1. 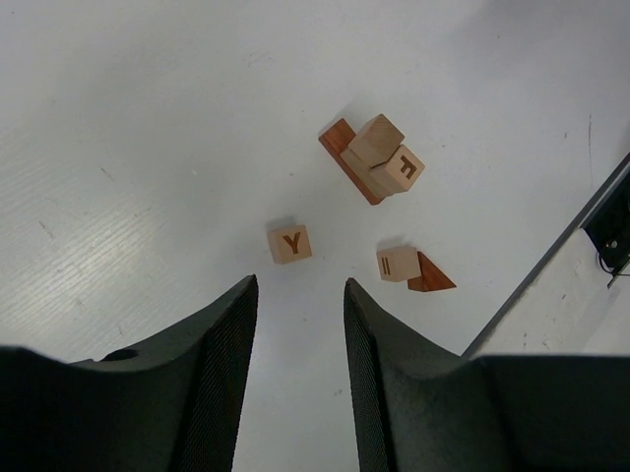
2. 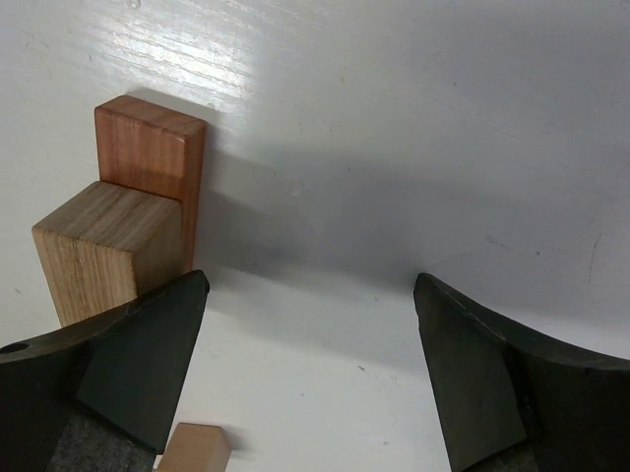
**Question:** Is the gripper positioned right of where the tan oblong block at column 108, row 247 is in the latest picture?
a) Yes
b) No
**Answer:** a

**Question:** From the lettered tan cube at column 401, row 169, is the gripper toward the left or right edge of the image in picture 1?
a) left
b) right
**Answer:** a

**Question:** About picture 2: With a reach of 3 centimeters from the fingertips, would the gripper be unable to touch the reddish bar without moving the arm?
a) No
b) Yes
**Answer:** b

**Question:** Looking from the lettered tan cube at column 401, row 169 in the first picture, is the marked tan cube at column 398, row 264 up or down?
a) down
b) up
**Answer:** a

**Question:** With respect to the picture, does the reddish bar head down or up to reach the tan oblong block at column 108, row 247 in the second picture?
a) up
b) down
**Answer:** b

